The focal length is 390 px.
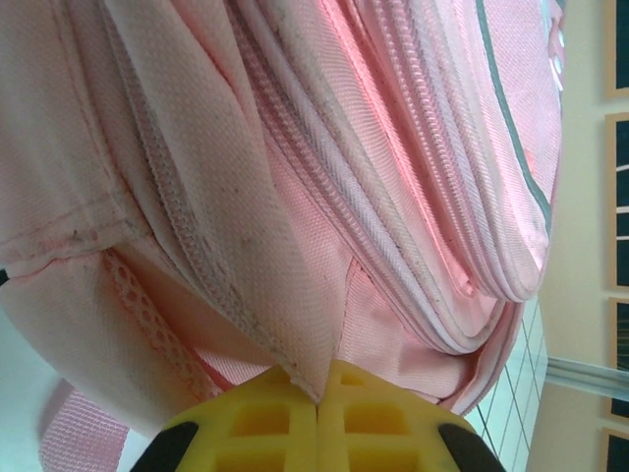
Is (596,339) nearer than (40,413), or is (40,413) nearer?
(40,413)

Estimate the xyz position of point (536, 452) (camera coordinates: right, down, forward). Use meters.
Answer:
(0.440, 0.422, 0.757)

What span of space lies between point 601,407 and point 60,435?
3.196ft

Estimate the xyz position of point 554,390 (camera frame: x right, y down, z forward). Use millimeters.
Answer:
(524, 330, 832)

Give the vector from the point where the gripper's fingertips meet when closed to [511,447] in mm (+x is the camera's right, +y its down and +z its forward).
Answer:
(311, 295, 510)

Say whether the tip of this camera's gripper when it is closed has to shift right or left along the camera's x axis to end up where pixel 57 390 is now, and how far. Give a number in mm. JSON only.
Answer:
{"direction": "left", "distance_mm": 86}

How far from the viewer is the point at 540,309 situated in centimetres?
76.9

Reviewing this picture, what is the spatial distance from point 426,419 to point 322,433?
0.018m

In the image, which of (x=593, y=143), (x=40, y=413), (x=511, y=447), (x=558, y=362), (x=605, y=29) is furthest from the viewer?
(x=558, y=362)

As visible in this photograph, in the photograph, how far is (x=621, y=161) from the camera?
51.5 centimetres

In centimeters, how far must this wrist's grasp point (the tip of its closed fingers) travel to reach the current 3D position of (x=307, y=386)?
2.0

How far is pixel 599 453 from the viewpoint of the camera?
72.4 centimetres

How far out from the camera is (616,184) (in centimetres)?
53.8

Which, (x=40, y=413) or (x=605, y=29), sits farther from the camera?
(x=605, y=29)

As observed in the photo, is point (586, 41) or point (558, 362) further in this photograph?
point (558, 362)

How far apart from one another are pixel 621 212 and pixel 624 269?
12.0cm

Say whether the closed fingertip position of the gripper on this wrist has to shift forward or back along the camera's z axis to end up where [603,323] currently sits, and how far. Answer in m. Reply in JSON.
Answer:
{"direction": "forward", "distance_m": 0.623}

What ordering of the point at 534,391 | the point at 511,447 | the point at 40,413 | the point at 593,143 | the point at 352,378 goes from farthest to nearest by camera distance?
the point at 534,391, the point at 511,447, the point at 593,143, the point at 40,413, the point at 352,378

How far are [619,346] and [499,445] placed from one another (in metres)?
0.383

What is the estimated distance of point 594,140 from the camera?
51.3 centimetres

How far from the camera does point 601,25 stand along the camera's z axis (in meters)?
0.431

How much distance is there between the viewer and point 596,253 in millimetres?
625

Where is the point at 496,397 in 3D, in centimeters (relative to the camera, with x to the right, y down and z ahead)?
(25.1, 21.7, 52.5)

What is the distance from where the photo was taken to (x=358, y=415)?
0.071 m

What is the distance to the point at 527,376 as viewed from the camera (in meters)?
0.661

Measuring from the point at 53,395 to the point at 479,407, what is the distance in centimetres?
47.5
